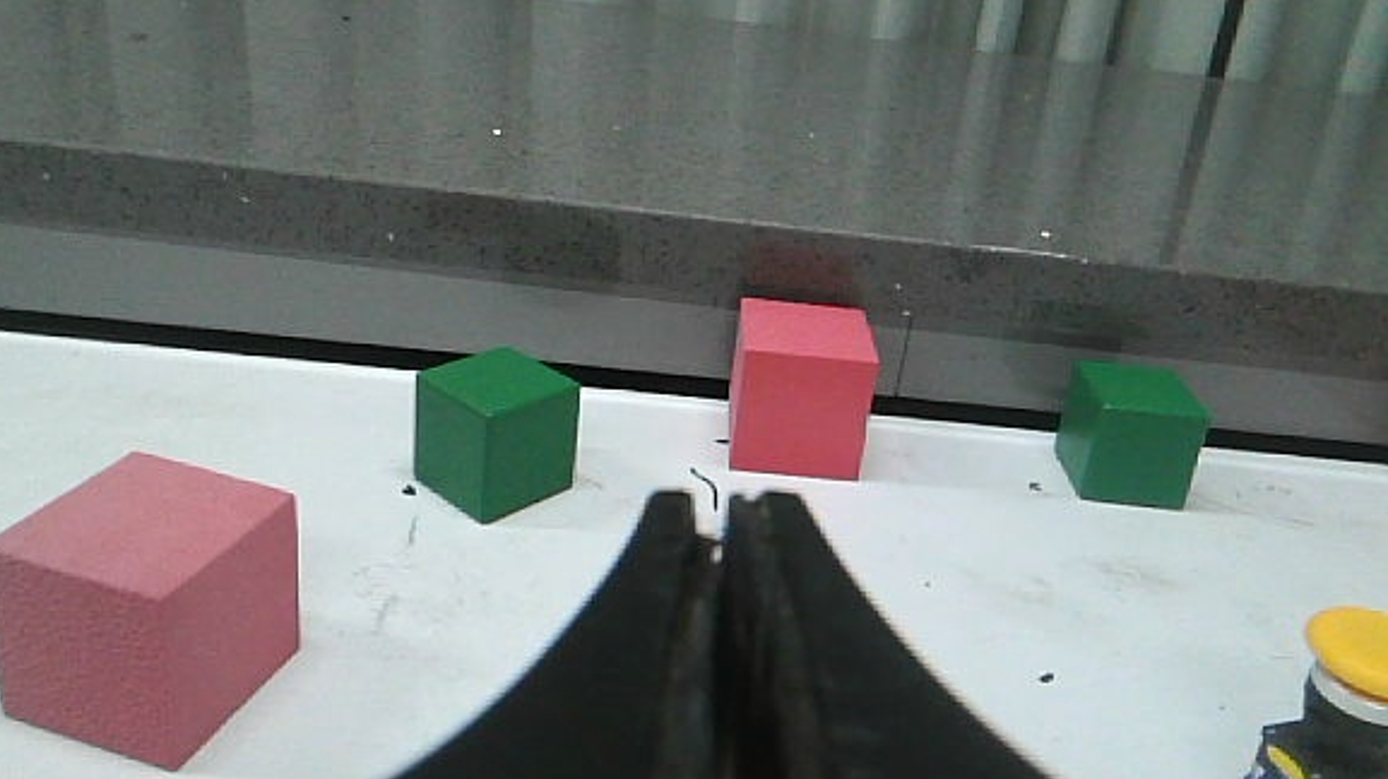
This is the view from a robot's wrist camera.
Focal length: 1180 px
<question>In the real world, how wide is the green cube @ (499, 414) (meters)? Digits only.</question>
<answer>0.063</answer>
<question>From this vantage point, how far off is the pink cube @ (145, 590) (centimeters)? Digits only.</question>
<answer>31.4</answer>
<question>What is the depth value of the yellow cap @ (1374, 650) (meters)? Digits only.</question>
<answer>0.331</answer>
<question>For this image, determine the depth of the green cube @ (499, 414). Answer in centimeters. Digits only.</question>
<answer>44.9</answer>
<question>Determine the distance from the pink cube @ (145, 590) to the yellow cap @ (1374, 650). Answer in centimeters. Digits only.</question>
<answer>33.4</answer>
